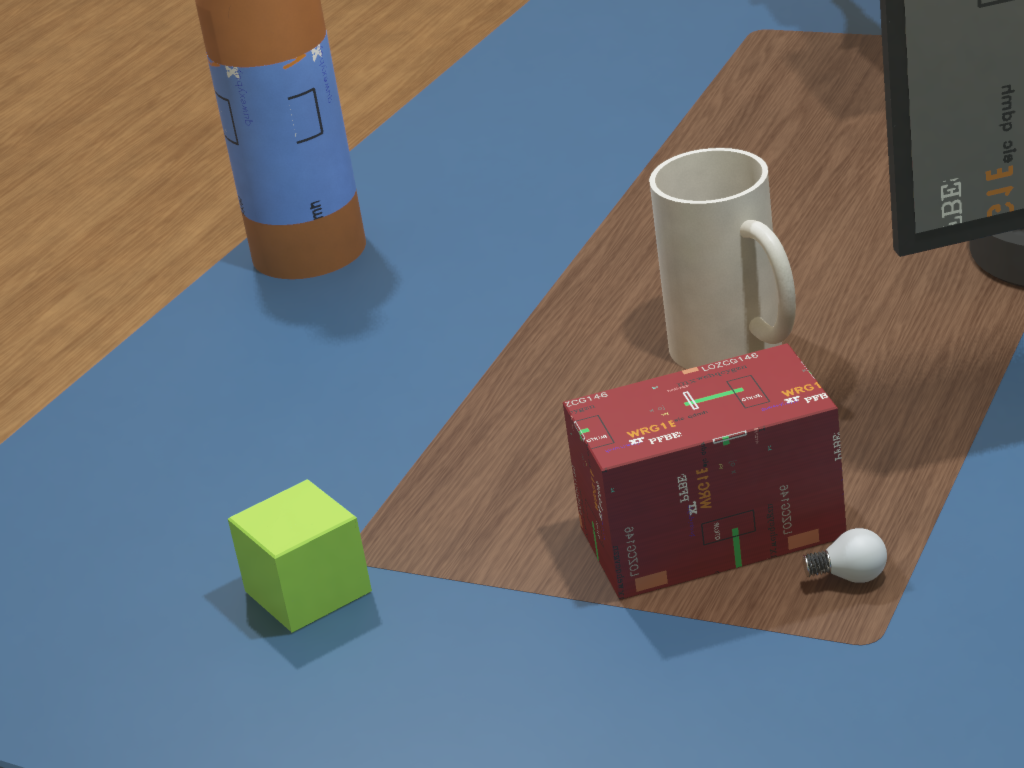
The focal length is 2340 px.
| lens-to-box @ (706, 469) distance | 1151 mm |
| camera-to-surface at (285, 199) distance | 1479 mm |
| the surface at (659, 518) distance from lens | 1158 mm |
| the mug @ (719, 257) distance from the surface at (285, 199) | 316 mm |
| range the cube @ (300, 555) to the surface at (755, 534) | 229 mm |
| the bulb @ (850, 557) distance from lens | 1148 mm |
| lens-to-surface at (755, 534) distance | 1179 mm |
| range the bulb @ (850, 557) to the box @ (706, 469) | 83 mm |
